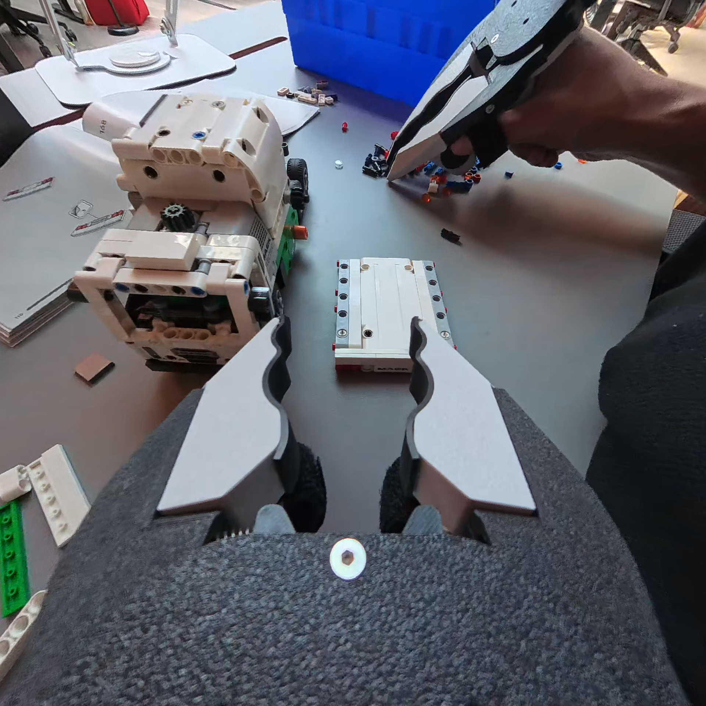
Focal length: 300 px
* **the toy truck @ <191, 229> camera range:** 0.14 meters.
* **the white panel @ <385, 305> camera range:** 0.20 meters.
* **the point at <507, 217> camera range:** 0.27 meters.
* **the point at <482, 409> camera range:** 0.09 meters.
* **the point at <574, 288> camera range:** 0.23 meters.
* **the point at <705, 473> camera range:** 0.12 meters.
